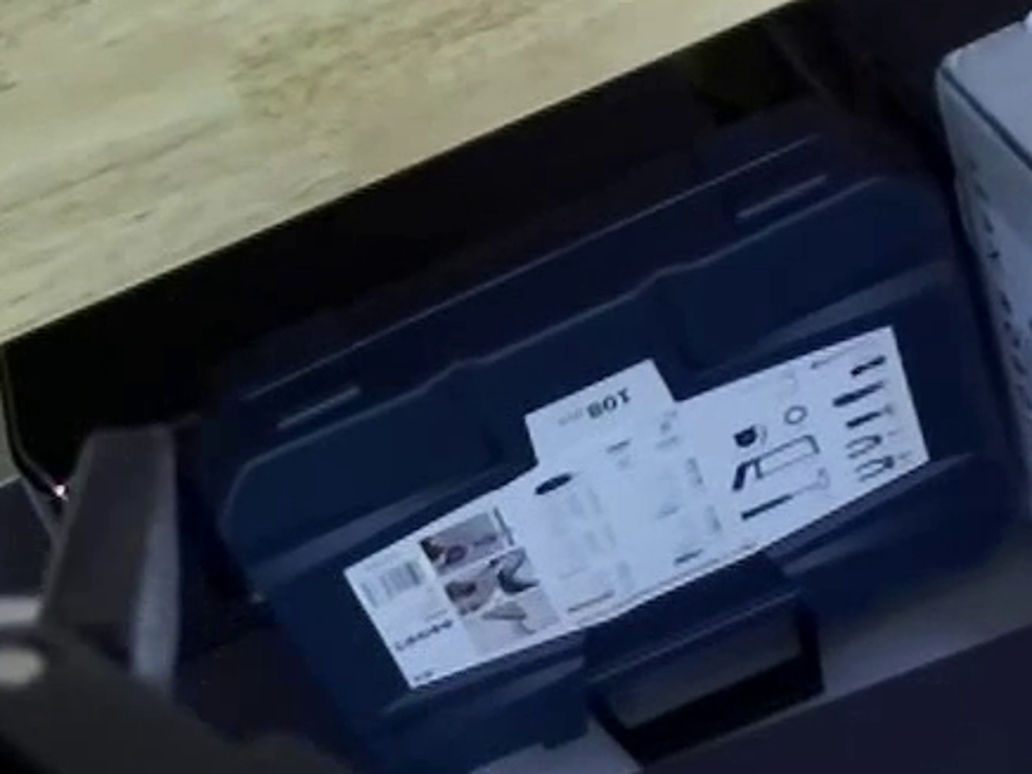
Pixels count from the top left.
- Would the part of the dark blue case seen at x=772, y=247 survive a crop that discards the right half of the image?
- no
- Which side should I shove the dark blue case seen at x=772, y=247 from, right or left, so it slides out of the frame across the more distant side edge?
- right
